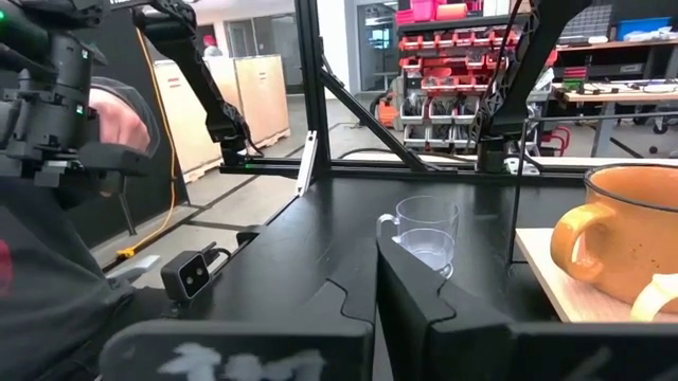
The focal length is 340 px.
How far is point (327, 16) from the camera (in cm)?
443.8
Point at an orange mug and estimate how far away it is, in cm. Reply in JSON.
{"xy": [622, 225], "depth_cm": 26.4}
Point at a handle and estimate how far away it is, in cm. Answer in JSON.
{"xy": [589, 215], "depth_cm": 27.4}
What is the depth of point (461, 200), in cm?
59.7
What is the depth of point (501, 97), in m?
0.59
